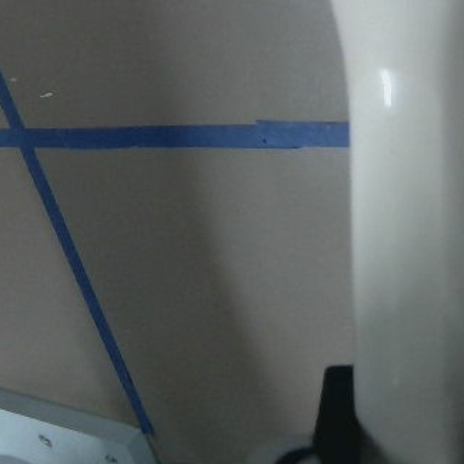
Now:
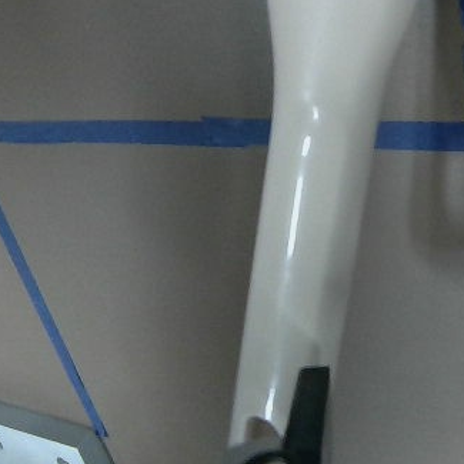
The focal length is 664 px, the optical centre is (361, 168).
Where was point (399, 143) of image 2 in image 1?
hidden
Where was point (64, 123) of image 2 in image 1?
[125, 129]
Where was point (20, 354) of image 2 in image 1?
[72, 354]
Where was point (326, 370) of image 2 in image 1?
moved
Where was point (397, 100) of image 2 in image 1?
hidden
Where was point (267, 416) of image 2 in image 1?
hidden
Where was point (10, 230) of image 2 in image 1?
[68, 233]
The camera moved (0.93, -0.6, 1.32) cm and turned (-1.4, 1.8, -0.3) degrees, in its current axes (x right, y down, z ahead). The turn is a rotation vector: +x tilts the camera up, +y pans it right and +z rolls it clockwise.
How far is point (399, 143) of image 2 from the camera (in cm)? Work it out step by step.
In image 1: hidden, so can't triangulate
Depth ≈ 20.6 cm
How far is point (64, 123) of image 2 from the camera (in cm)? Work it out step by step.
In image 1: (125, 129)
Lens distortion: small
With the camera's turn undone = (125, 129) rotated by (1.4, -1.8, 0.3) degrees = (101, 111)
Shift in x = 101 - 64 = 37 px
Pixels from centre = 101 - 361 = -260 px
Depth = (focal length * move right - pixels from centre * move ahead) / shift = (664 * 0.93 - (-260) * 1.32) / 37 = (617.52 - (-343.2)) / 37 = 960.72 / 37 = 26.0 cm
